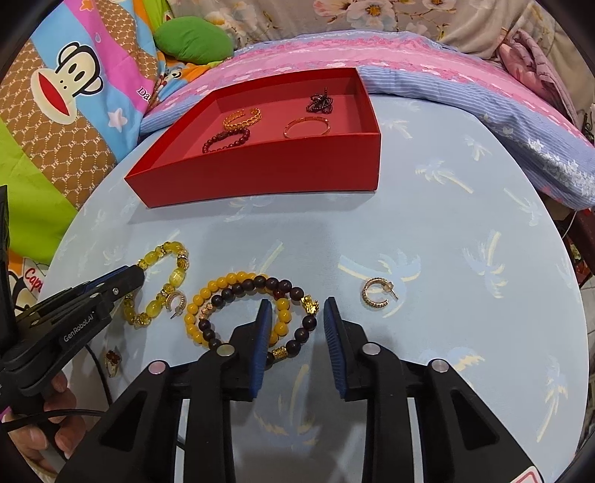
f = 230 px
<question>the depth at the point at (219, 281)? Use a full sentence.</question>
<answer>The point at (219, 281) has a depth from the camera of 14.6 cm.</answer>
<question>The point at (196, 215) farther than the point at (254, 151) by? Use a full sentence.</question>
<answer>Depth-wise, the point at (196, 215) exceeds the point at (254, 151) by 4.5 cm.</answer>
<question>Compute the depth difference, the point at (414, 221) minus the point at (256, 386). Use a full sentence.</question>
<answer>In this image, the point at (414, 221) is behind the point at (256, 386) by roughly 8.0 cm.</answer>
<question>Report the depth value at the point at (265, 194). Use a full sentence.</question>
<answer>The range from the camera to the point at (265, 194) is 18.9 cm.</answer>
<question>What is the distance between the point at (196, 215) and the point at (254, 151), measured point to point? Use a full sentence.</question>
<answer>The distance of the point at (196, 215) from the point at (254, 151) is about 8.6 cm.</answer>
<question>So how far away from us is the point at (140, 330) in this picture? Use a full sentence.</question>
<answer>Relative to the camera, the point at (140, 330) sits at a depth of 14.0 cm.</answer>
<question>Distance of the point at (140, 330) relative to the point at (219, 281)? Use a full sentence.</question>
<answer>From the point at (219, 281) to the point at (140, 330) it is 8.2 cm.</answer>
